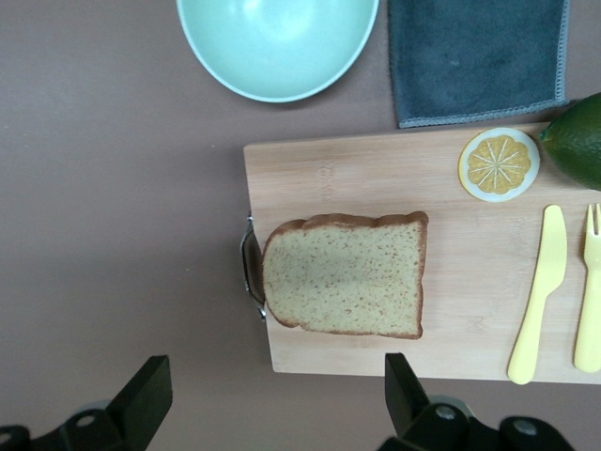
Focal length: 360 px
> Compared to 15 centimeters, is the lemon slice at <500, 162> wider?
nope
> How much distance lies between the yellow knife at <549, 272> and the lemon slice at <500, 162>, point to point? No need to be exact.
11 centimeters
